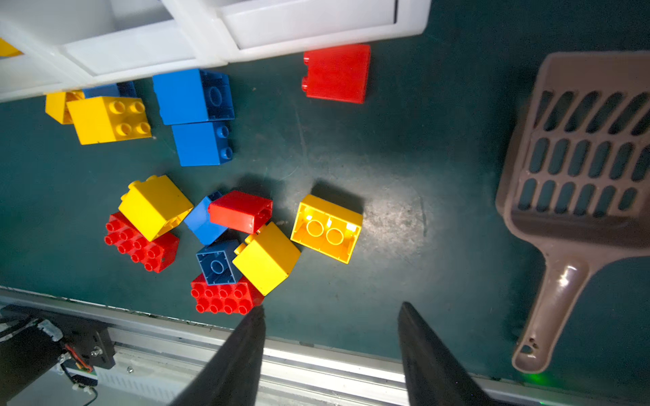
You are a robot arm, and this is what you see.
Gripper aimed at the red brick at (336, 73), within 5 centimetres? No.
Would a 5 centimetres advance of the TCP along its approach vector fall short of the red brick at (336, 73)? Yes.
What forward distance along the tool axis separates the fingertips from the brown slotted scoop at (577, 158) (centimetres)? 7
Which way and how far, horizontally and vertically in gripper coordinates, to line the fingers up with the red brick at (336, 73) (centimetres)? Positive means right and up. [+1, +8]
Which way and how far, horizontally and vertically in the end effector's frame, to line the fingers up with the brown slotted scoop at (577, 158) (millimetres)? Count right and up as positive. [+157, +39]
